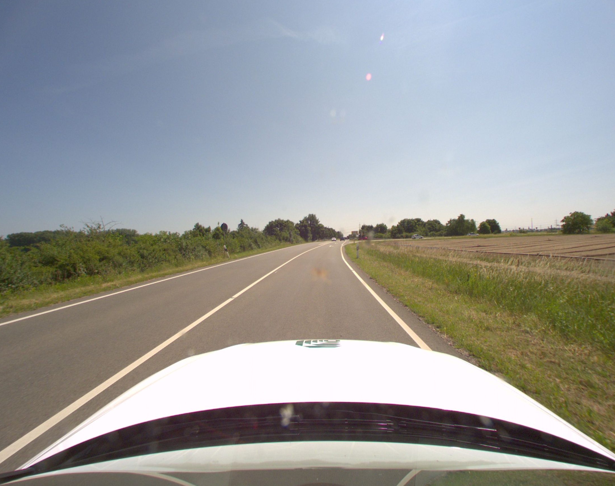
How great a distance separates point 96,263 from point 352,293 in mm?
10807

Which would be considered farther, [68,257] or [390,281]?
[68,257]

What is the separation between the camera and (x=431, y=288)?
8080 millimetres

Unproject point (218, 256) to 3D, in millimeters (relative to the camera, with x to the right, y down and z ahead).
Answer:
(-7224, 1031, 22514)

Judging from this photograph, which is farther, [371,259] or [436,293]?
[371,259]

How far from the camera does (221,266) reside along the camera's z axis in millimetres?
15288

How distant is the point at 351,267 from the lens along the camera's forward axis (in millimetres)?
13652

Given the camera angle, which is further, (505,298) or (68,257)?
(68,257)

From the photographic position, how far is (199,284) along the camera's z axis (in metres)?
9.19

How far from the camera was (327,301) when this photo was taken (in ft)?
21.6

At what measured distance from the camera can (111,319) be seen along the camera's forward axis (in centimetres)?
539

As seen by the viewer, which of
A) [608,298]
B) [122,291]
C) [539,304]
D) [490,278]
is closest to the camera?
[608,298]

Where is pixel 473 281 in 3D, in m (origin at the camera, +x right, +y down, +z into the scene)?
(4.34, 0.99, 7.06)

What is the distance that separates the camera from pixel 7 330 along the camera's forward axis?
4826 mm

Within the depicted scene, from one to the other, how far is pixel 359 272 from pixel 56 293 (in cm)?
1049

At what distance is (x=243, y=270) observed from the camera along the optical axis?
13159mm

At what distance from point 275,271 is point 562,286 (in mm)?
9797

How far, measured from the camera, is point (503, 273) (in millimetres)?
7283

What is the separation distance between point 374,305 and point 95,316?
18.9 feet

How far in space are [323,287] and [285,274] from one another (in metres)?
3.45

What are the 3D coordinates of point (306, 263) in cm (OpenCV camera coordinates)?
(-1, 119, 1584)

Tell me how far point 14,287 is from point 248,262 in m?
10.1

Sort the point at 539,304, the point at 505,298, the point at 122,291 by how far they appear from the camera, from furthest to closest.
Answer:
the point at 122,291
the point at 505,298
the point at 539,304
